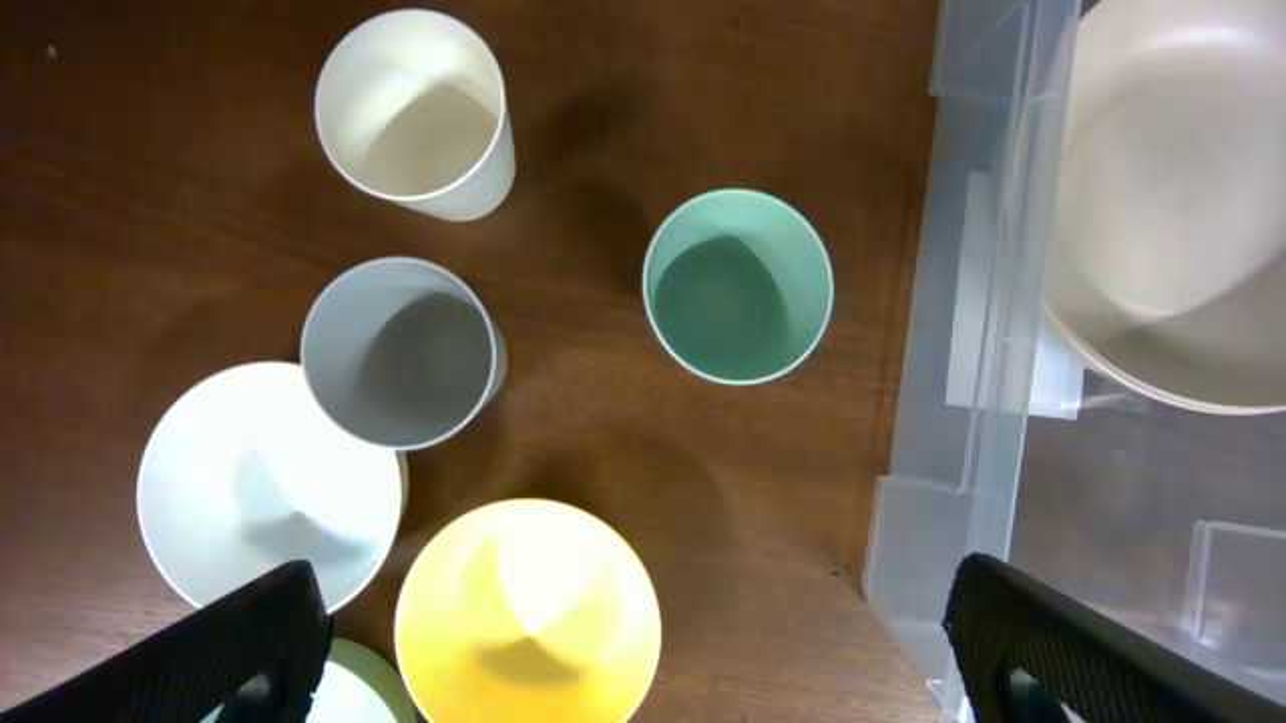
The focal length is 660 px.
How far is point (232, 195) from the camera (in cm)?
34.2
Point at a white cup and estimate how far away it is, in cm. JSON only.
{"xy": [408, 101], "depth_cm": 31.3}
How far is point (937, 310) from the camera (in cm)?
34.0
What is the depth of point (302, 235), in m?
0.34
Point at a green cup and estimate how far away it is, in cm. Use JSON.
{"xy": [738, 282], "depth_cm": 33.6}
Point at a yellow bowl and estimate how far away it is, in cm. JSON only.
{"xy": [529, 611], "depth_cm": 33.7}
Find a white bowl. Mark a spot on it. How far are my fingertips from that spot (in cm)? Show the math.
Where the fingertips would meet: pixel (638, 594), depth ≈ 9.5 cm
White bowl: pixel (270, 491), depth ≈ 33.5 cm
Forward = object depth - fingertip depth = 33.5 - 9.5 = 24.0 cm
Right of the fingertips ≈ -19.3 cm
Down from the fingertips ≈ 3.2 cm
Total distance = √(forward² + right² + down²) = √(24.0² + (-19.3)² + 3.2²) = 31.0 cm
